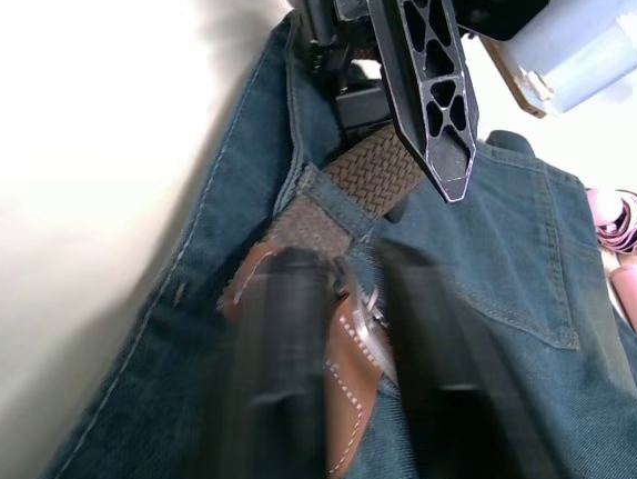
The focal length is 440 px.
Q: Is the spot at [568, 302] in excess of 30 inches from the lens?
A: nope
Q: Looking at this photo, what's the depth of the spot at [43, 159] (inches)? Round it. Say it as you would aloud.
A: five inches
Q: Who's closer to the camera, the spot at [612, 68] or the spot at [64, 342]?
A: the spot at [64, 342]
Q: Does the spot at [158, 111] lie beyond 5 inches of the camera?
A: yep
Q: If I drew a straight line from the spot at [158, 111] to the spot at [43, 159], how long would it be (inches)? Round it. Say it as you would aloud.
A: two inches
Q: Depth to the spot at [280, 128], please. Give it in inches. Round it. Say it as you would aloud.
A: eight inches
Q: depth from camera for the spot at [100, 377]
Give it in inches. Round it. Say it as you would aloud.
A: four inches
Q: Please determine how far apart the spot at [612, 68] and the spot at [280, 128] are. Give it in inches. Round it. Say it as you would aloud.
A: twenty-six inches
